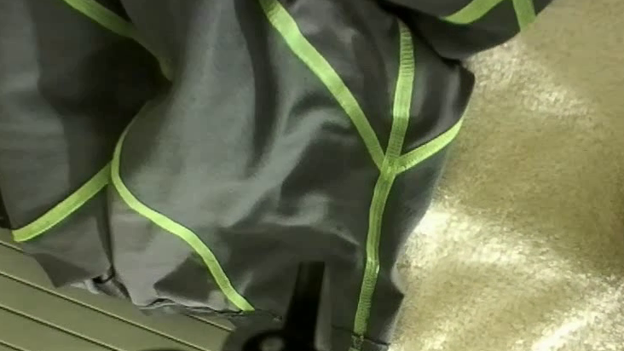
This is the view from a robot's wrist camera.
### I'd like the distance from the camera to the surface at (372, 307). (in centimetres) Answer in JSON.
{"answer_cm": 32.7}

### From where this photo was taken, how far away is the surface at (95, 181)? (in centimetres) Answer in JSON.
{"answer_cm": 29.7}

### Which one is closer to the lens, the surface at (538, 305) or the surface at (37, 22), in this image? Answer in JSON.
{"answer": "surface at (37, 22)"}

